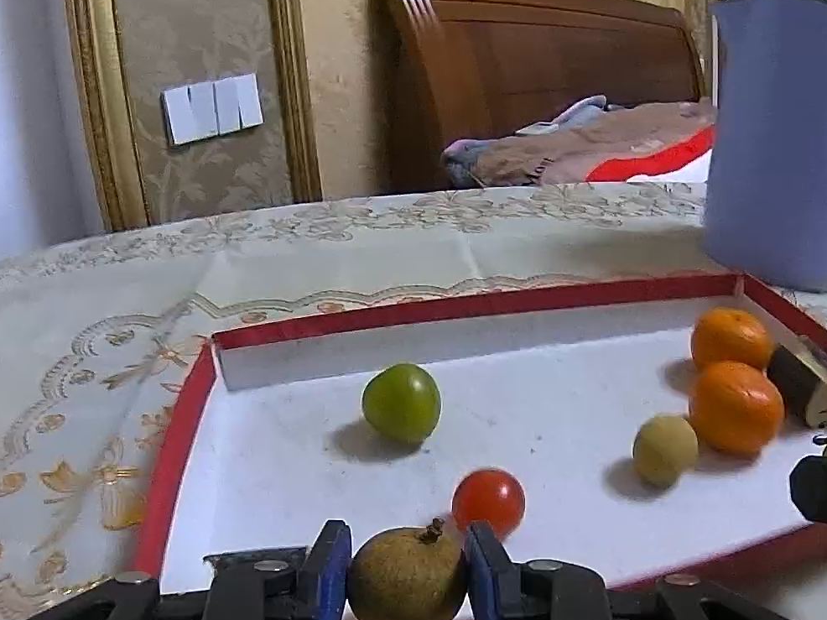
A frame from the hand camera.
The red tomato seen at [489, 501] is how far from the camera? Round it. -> Approximately 22 centimeters.
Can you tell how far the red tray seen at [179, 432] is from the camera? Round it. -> It's about 25 centimeters away.
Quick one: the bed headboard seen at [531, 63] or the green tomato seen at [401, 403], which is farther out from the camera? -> The bed headboard is deeper.
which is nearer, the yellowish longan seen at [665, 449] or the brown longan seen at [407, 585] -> The brown longan, it seems.
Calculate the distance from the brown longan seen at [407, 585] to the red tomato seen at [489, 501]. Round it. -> My estimate is 9 centimeters.
